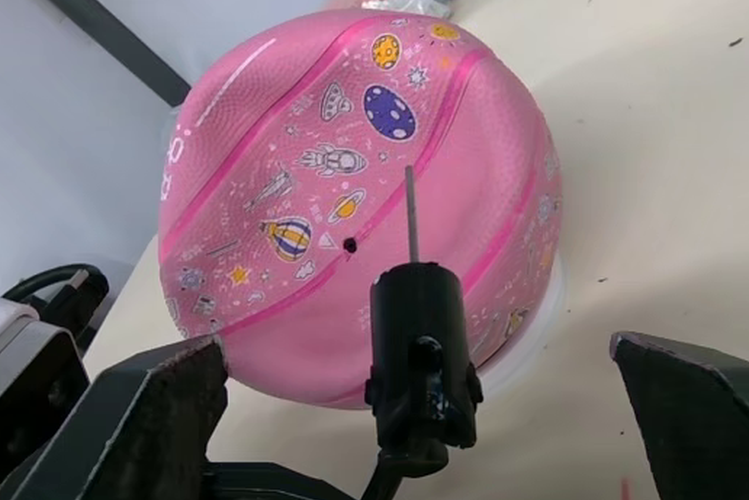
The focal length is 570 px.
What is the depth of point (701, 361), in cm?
7.6
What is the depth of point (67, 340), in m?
0.155
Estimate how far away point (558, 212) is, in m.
0.200
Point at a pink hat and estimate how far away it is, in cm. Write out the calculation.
Location: (301, 128)
Edge pixels: (161, 208), (561, 208)
Size in pixels = 561 - 161 = 400 px
Physical size ≈ 16.0 cm
Distance = focal length × physical size / size in pixels = 570 × 16.0 / 400 = 22.8 cm
